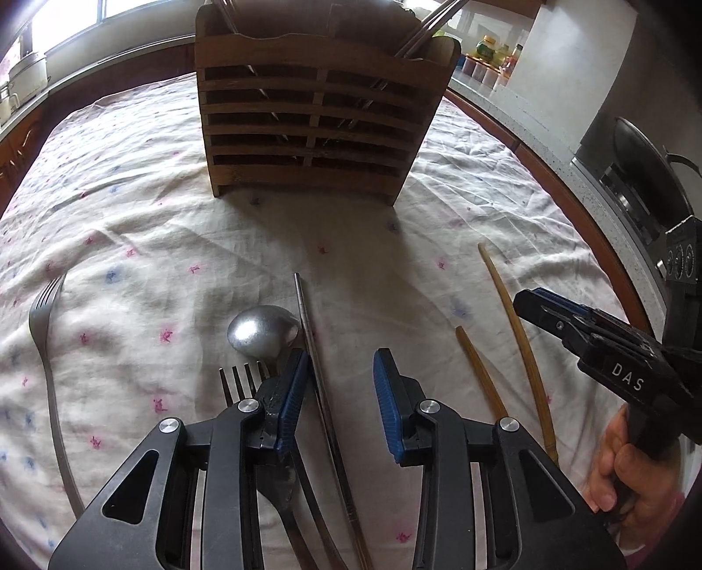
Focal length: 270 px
Question: i need the depth for the point at (x=346, y=382)
Use inches. Number only.
Answer: 4.9

Question: Identify the one closer to the camera: the point at (x=532, y=151) or the wooden holder at (x=316, y=114).
Answer: wooden holder at (x=316, y=114)

Question: At what distance from the camera does the point at (x=253, y=317) appear (inches)? Number only.
Answer: 5.1

Question: Depth to the point at (x=240, y=151), please. Use inches. Number only.
Answer: 6.0

Question: Give me the depth of the point at (x=367, y=315). Use inches. Number only.
Answer: 5.8

